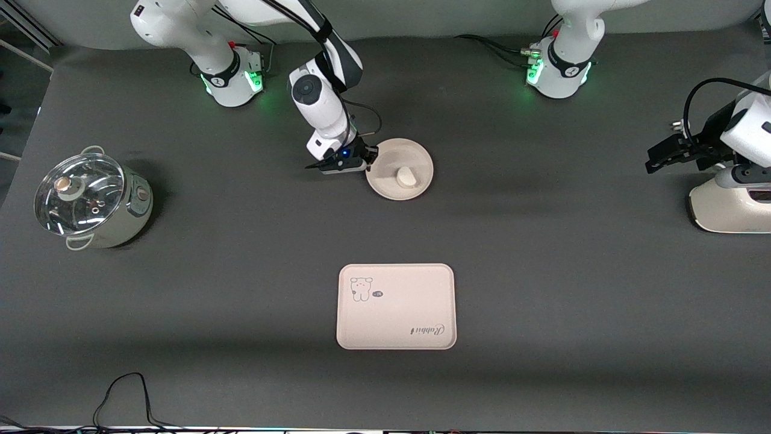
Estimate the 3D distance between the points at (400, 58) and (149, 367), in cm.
115.5
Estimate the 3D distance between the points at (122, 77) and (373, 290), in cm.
113.0
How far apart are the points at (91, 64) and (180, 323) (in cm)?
99.6
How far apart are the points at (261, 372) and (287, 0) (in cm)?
84.5
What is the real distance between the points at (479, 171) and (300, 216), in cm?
53.6
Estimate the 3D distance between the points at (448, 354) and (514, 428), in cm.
21.9
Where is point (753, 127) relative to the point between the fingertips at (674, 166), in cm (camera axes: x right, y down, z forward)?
-5.5, -2.1, -20.6
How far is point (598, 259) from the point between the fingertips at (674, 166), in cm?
42.1
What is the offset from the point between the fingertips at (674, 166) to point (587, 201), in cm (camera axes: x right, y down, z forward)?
6.8, 4.4, 42.3
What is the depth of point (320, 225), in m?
1.115
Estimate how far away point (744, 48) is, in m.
1.258
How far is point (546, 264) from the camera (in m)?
1.044
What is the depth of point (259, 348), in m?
1.003
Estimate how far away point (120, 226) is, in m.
1.053
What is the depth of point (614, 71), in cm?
125.3
